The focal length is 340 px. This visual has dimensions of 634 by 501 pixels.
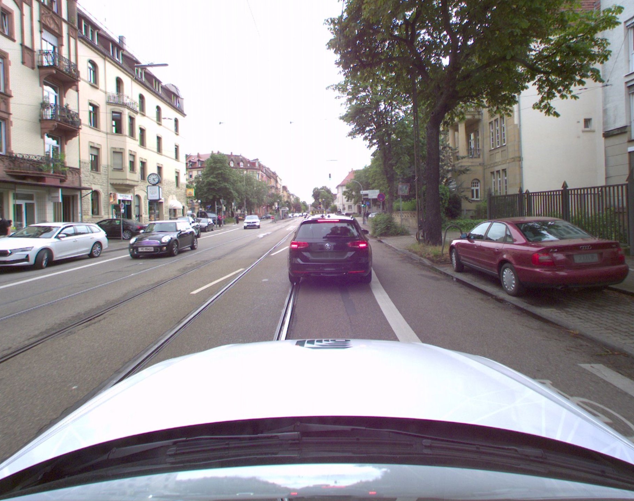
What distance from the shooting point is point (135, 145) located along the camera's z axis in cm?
3038

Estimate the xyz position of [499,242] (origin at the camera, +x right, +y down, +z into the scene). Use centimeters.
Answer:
(366, -18, 676)

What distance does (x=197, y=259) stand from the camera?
1209 centimetres

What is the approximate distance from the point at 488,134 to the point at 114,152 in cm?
3153

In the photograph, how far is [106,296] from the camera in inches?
266

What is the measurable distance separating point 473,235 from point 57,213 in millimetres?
26476

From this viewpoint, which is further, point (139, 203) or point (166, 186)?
point (166, 186)

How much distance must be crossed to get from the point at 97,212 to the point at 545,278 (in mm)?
30979

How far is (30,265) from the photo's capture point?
36.1 ft

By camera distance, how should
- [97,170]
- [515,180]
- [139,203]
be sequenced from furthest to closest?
[139,203] → [97,170] → [515,180]

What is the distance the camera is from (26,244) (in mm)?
10943

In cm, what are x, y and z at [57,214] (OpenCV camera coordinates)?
(-1791, -251, 2319)

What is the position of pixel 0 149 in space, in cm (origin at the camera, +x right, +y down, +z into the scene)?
(-1810, -576, 1878)

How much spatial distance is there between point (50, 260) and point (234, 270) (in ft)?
24.1

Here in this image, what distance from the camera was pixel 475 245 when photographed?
25.2 ft

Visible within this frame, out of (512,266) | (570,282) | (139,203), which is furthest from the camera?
(139,203)

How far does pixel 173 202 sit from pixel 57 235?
30.3m

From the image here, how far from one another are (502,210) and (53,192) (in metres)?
26.7

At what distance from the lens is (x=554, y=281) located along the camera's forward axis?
18.3 ft

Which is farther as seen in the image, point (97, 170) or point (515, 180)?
point (97, 170)

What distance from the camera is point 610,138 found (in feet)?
51.4

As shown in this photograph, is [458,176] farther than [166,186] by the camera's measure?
No

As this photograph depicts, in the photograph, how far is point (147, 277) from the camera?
8659 mm
